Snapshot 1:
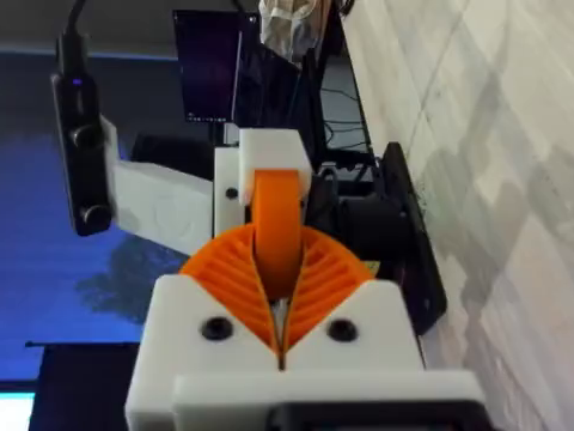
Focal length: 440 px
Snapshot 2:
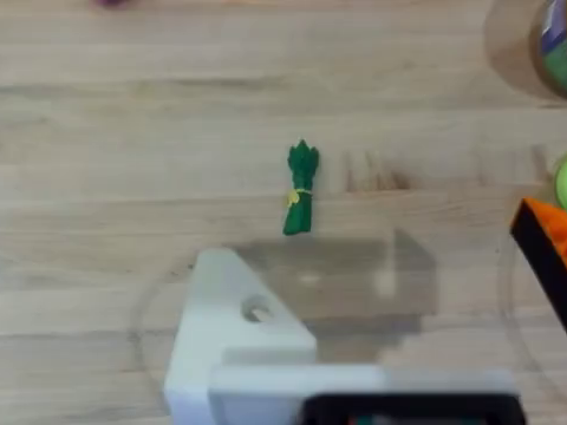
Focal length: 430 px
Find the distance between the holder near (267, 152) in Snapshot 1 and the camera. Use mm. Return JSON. {"value_mm": 215}
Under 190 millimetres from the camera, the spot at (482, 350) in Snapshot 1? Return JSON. {"value": false}
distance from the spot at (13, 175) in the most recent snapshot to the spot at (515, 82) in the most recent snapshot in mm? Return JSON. {"value_mm": 613}
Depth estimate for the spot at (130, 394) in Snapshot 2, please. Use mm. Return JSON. {"value_mm": 455}
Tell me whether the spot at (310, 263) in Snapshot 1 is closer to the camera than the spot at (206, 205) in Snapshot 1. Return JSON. {"value": true}
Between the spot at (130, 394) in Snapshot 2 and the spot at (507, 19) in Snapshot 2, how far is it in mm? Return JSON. {"value_mm": 635}
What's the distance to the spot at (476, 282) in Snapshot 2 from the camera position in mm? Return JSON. {"value_mm": 472}
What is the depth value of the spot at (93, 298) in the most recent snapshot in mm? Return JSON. {"value_mm": 480}
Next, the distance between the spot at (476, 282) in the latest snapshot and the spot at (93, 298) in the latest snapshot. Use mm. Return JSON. {"value_mm": 423}
